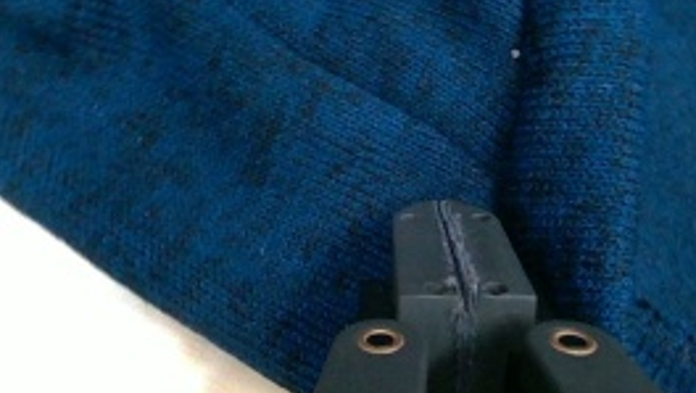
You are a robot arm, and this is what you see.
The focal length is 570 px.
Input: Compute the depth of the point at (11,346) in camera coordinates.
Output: 12.2 centimeters.
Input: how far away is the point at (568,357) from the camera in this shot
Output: 6.6 centimeters.
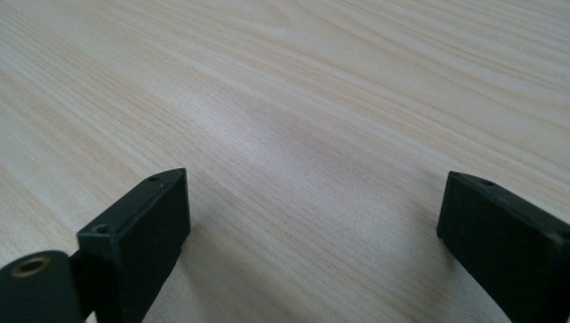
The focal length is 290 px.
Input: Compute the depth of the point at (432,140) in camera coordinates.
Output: 12.0 centimeters.
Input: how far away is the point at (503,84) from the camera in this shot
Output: 13.3 centimeters.
